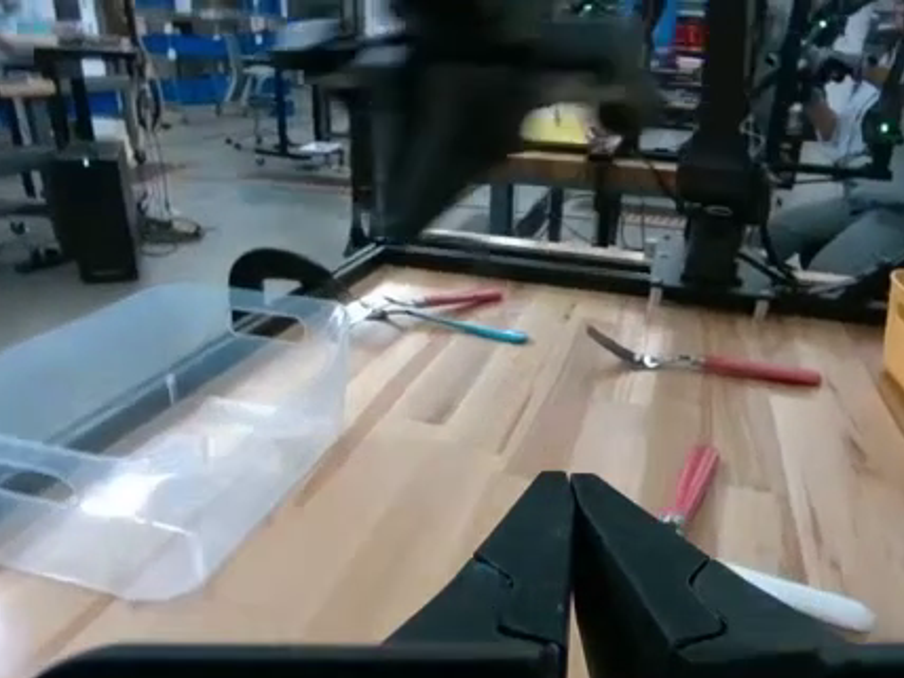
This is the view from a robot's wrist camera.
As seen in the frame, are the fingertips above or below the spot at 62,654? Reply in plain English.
The fingertips appear above the spot at 62,654 in the frame.
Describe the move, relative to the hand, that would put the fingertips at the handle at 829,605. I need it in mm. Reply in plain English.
Travel 138 mm to the right, 150 mm down and 169 mm forward.
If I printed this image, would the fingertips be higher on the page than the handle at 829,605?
Yes.
